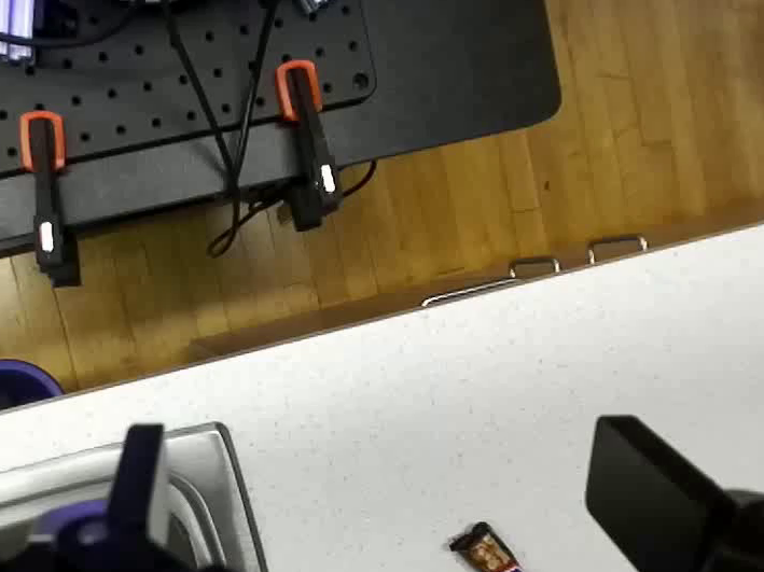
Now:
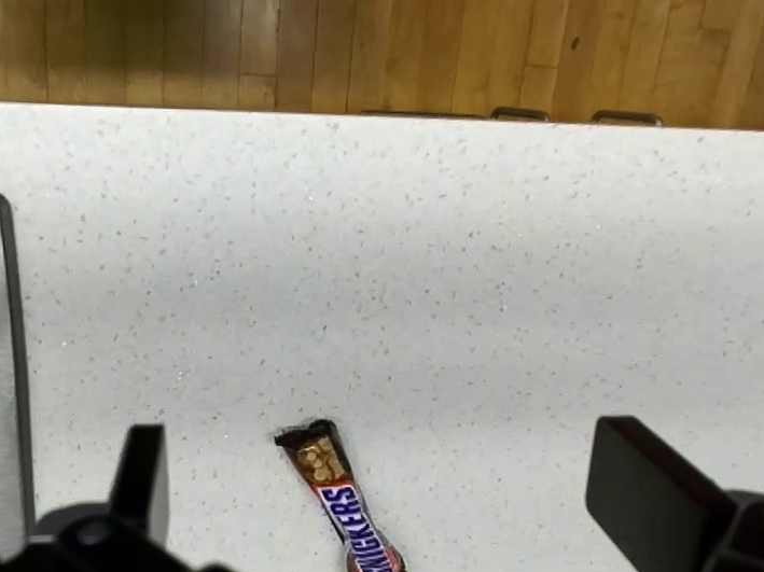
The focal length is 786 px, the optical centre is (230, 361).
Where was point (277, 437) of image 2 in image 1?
[451, 545]
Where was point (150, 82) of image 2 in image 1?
[214, 312]
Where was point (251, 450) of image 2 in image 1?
[434, 561]
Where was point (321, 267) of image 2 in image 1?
[444, 412]
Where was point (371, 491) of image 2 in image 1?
[533, 569]
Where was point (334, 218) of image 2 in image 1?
[443, 376]
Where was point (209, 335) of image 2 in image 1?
[380, 482]
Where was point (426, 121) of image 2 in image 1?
[484, 296]
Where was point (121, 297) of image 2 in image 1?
[313, 471]
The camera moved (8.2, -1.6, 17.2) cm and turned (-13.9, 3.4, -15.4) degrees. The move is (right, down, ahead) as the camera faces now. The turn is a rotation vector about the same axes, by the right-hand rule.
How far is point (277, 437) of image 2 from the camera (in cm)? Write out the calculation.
In image 1: (451, 545)
Lens distortion: small
Corrected for the turn = (451, 545) rotated by (13.9, -3.4, 15.4) degrees = (366, 395)
Parallax in x = 366 - 277 = 89 px
Pixels from centre = 366 - 230 = 136 px
Depth = (focal length * move right - pixels from centre * move ahead) / parallax = (786 * 8.2 - 136 * 17.2) / 89 = (6445.2 - 2339.2) / 89 = 4106 / 89 = 46.1 cm
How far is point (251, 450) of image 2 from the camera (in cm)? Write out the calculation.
In image 1: (434, 561)
Lens distortion: small
Corrected for the turn = (434, 561) rotated by (13.9, -3.4, 15.4) degrees = (346, 405)
Parallax in x = 346 - 251 = 95 px
Pixels from centre = 346 - 230 = 116 px
Depth = (focal length * move right - pixels from centre * move ahead) / parallax = (786 * 8.2 - 116 * 17.2) / 95 = (6445.2 - 1995.2) / 95 = 4450 / 95 = 46.8 cm
